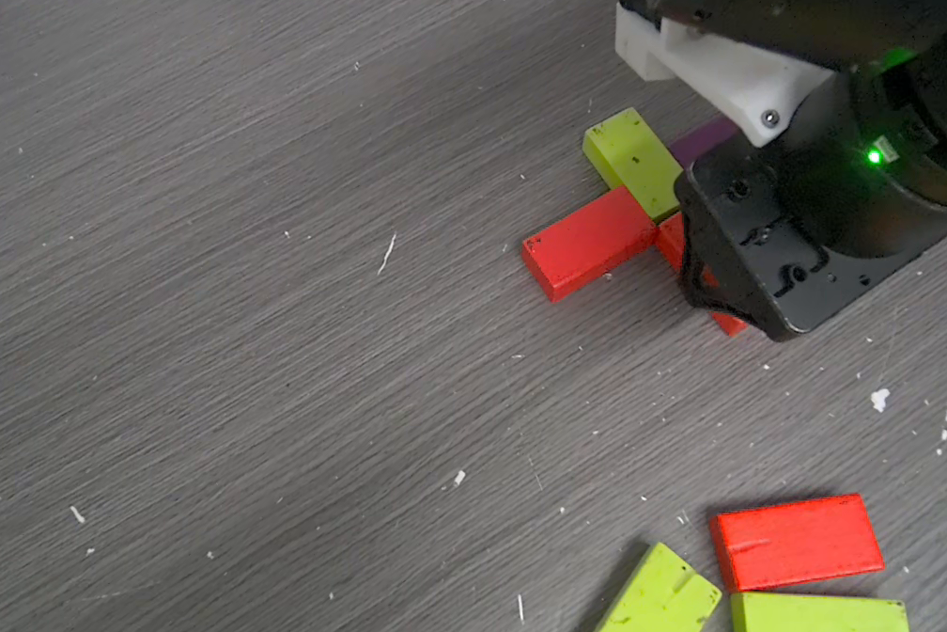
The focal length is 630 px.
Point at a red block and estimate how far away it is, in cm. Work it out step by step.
Position in the image: (799, 543)
Opposite edges: (719, 555), (873, 531)
Size in pixels = √((873 − 719)² + (555 − 531)²) = 156 px
Actual size ≈ 6.1 cm
Distance from the camera = focal length × actual size / size in pixels = 630 × 6.1 / 156 = 24.6 cm
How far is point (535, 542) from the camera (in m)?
0.270
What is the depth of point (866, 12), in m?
0.124
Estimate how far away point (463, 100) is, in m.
0.361
